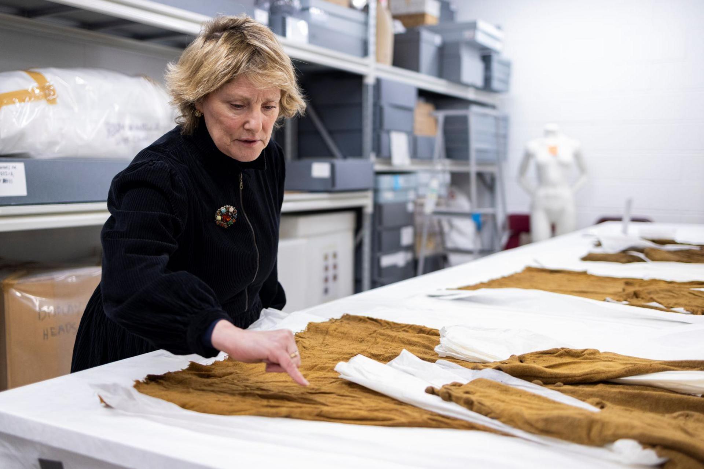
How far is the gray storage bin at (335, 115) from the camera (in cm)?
357.0
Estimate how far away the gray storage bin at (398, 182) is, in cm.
370.3
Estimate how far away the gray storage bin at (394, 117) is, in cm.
364.8
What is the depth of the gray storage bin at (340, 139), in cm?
364.1
